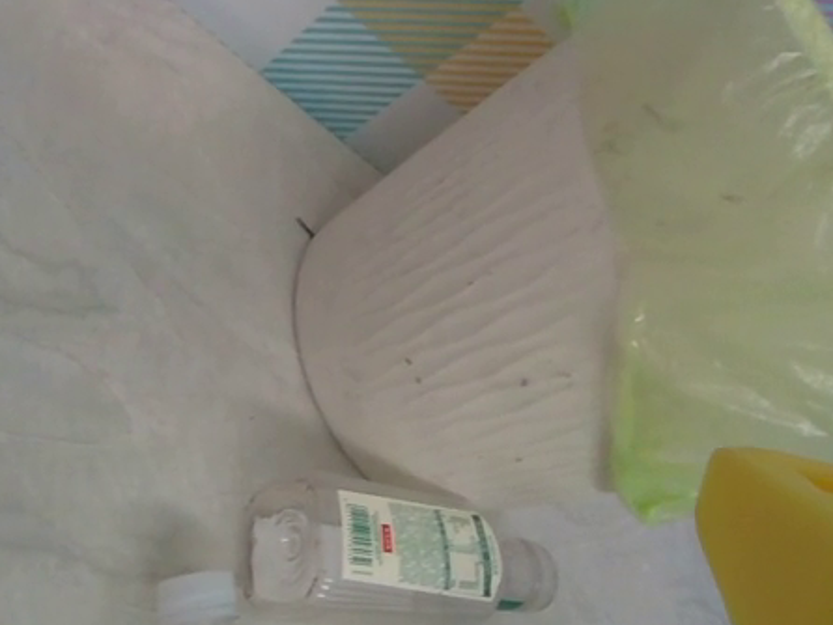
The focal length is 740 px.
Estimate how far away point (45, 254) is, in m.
0.36
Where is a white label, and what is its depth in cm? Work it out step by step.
Location: (408, 545)
Endpoints: (410, 588), (425, 503)
Size in the image = sqrt((425 - 410)^2 + (588 - 503)^2) = 86 px
Physical size: about 4.1 cm
Distance = focal length * physical size / size in the image = 740 * 4.1 / 86 = 35.3 cm
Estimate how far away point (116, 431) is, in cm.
34.2
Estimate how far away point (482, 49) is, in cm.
51.9
